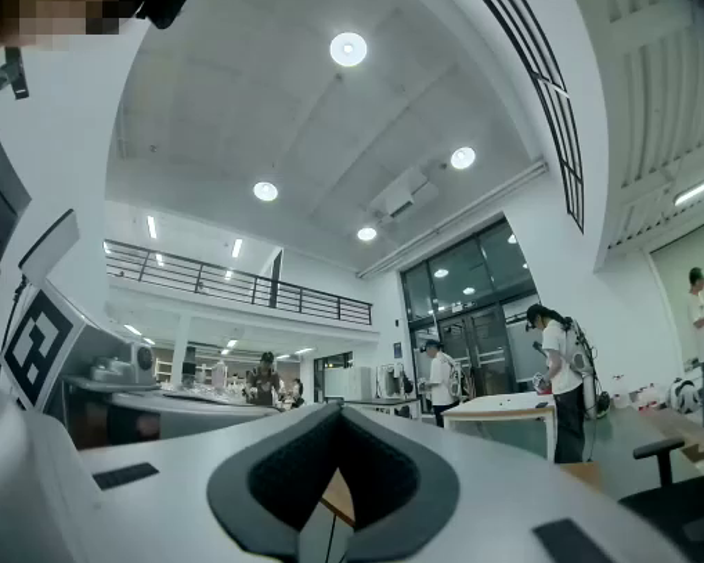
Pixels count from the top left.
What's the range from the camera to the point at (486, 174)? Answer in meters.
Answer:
approximately 4.165 m
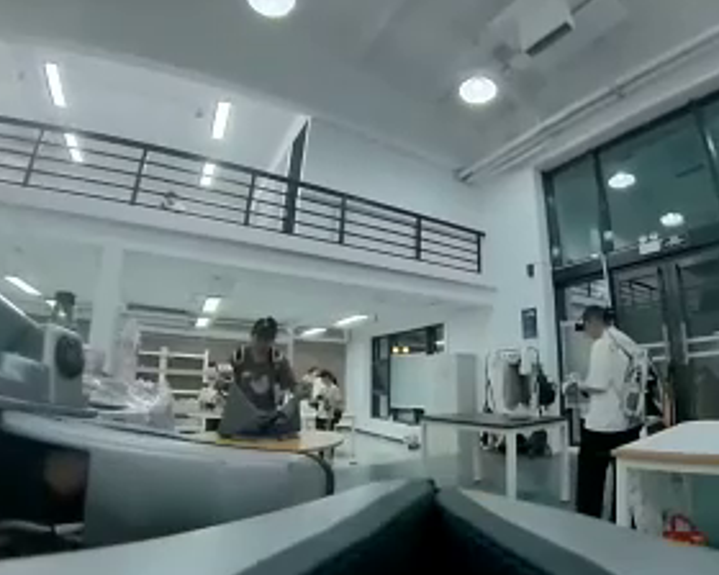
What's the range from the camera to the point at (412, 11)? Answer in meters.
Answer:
approximately 4.326 m
